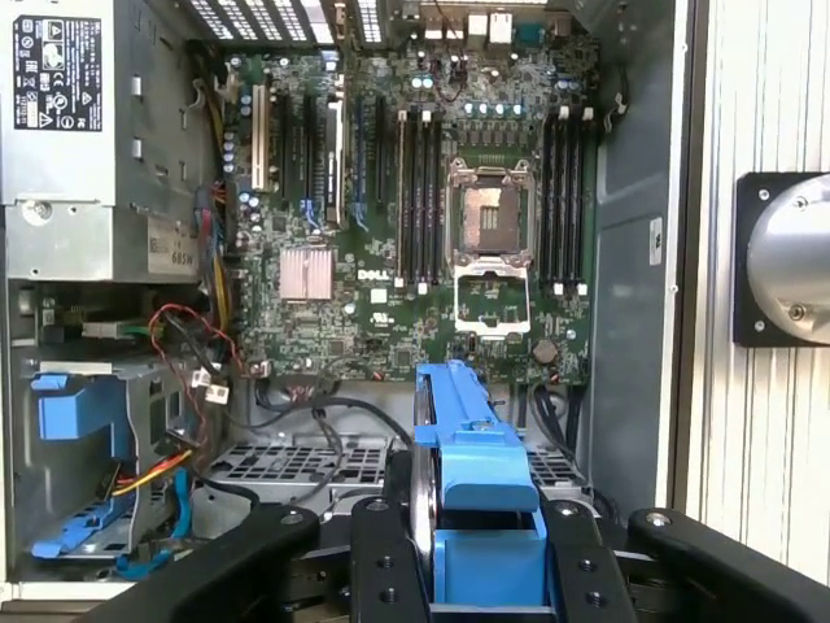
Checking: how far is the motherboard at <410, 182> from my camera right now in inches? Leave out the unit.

17.2

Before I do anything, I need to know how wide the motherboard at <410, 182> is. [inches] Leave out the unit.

12.4

